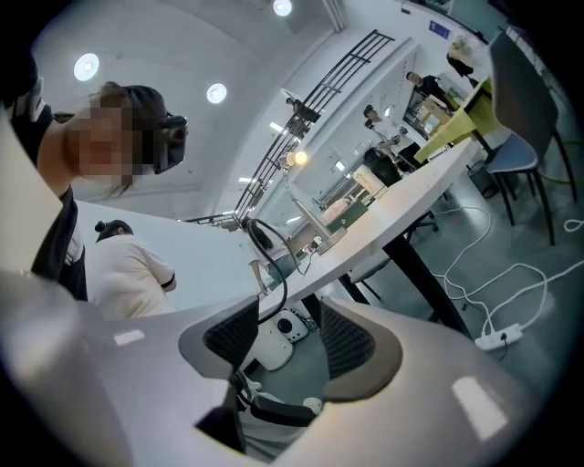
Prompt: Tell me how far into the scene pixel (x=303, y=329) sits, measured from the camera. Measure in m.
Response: Around 1.33 m.

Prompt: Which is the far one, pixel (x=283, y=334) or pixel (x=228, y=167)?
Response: Pixel (x=228, y=167).

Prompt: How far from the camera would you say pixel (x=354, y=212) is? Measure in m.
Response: Around 0.59 m.

